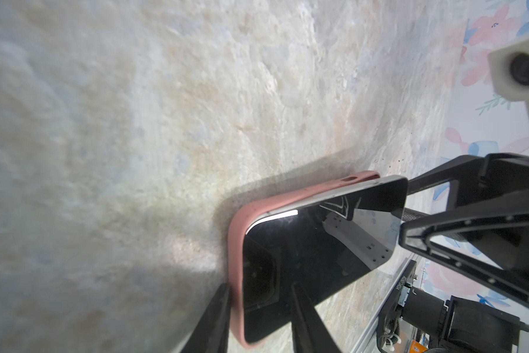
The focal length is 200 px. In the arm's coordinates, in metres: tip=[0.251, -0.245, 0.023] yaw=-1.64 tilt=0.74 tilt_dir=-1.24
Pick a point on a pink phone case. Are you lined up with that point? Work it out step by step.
Pink phone case: pixel (254, 209)
Going straight down, the gripper lands at: (258, 294)
Gap right in the picture ≈ 0.001 m
Gap up in the picture ≈ 0.039 m
Picture right, in the arm's axes = (cos(yaw), sin(yaw)) = (cos(-1.64), sin(-1.64)) = (-0.069, -0.998)
Picture up, in the arm's axes = (-sin(yaw), cos(yaw)) = (0.998, -0.069)
Move = gap right * picture right + gap up * picture up = 0.001 * (-0.069, -0.998) + 0.039 * (0.998, -0.069) = (0.039, -0.004) m
New position = tip + move = (0.251, -0.245) + (0.039, -0.004) = (0.290, -0.249) m
Length of the move = sqrt(0.039^2 + (-0.004)^2) = 0.039 m
Lined up (within 0.02 m)? 0.039 >= 0.02, so no
